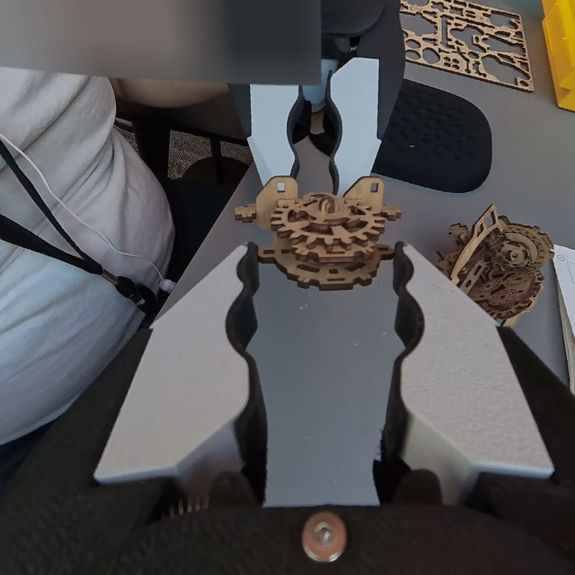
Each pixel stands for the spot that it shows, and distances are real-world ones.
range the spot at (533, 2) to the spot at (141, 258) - 67.6 cm
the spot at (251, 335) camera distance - 12.0 cm
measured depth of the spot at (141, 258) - 34.2 cm
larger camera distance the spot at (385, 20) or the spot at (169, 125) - The spot at (169, 125)
